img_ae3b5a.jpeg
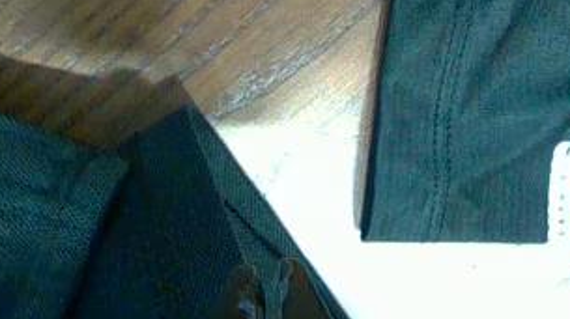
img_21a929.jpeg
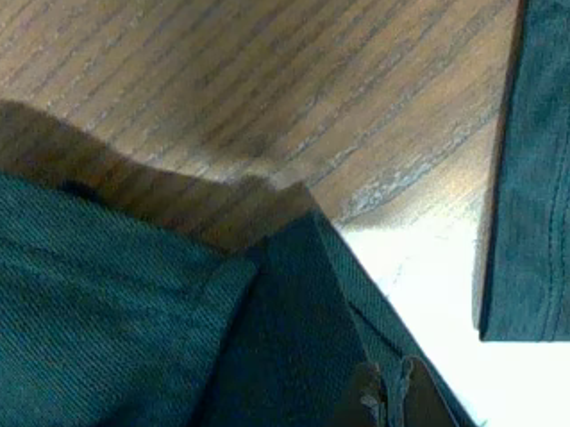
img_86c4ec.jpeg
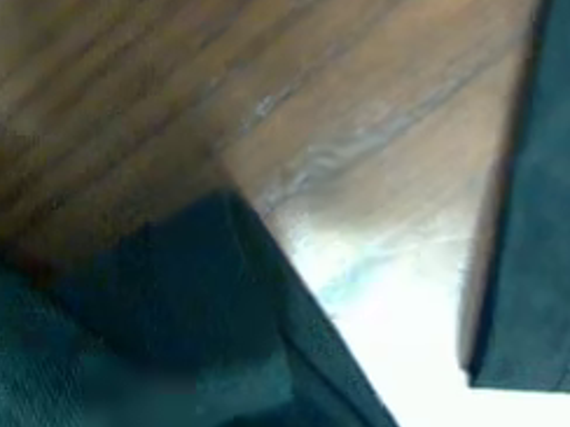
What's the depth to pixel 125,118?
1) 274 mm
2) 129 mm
2

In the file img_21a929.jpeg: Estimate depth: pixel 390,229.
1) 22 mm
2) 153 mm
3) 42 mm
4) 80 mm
2

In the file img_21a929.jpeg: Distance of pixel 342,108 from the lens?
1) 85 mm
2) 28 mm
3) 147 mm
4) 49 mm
3

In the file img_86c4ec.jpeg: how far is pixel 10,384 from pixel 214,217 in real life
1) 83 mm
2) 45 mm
2

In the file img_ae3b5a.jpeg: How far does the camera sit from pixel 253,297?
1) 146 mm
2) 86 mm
2

